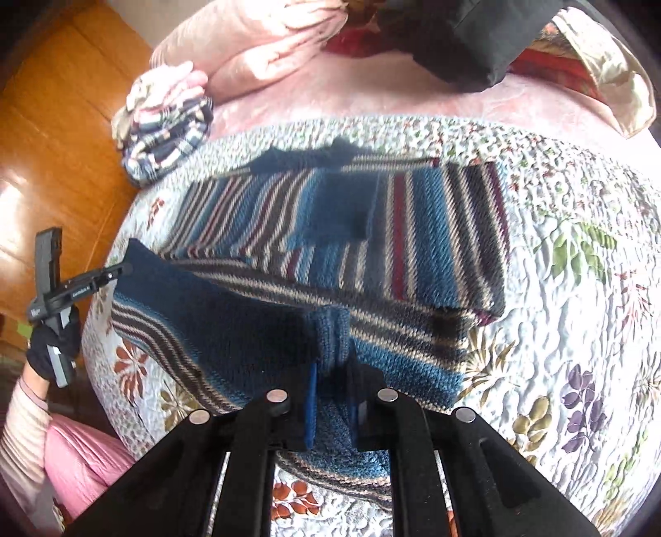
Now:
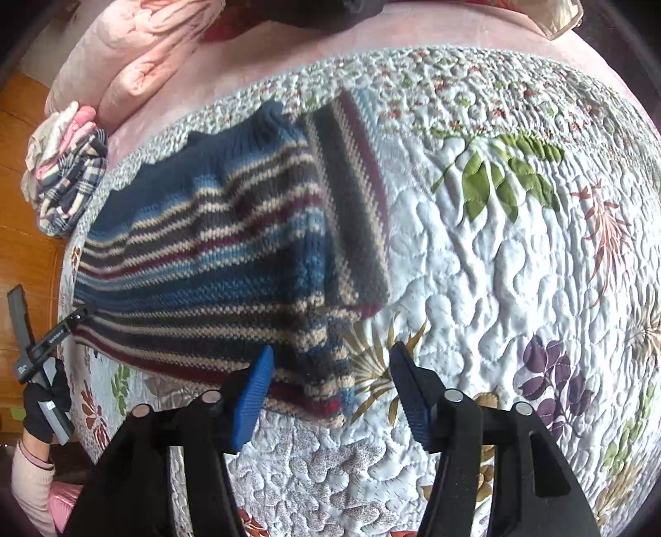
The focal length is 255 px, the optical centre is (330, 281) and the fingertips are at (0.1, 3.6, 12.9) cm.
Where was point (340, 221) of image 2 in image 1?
[481, 255]
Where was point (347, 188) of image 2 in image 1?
[488, 235]
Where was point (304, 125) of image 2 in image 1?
[455, 175]
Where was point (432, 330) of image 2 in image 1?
[519, 344]
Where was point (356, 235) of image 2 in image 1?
[492, 268]
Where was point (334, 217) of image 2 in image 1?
[478, 252]
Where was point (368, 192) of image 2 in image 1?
[501, 241]
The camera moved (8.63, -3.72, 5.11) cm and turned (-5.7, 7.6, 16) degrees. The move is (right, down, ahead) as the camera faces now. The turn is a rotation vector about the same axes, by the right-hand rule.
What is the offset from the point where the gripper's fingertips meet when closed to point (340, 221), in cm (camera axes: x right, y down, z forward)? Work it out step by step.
In image 1: (481, 255)
Lens distortion: too large to triangulate
Depth: about 15.1 cm
Right of the camera = (x - centre x) * depth / focal length = (340 - 330) * 15.1 / 255 = 0.6 cm
Down from the camera = (y - centre y) * depth / focal length = (221 - 281) * 15.1 / 255 = -3.6 cm
From the fingertips = (right, down, depth) - fingertips = (0.6, -3.6, 15.1) - (0.1, 3.6, 12.9) = (0.5, -7.2, 2.2) cm
Between the fingers? no
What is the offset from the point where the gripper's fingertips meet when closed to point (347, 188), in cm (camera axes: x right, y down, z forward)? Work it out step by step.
In image 1: (488, 235)
Lens distortion: too large to triangulate
Depth: about 15.3 cm
Right of the camera: about 1.1 cm
Down from the camera: about -5.8 cm
From the fingertips = (right, down, depth) - fingertips = (1.1, -5.8, 15.3) - (0.1, 3.6, 12.9) = (1.0, -9.4, 2.4) cm
Between the fingers? no
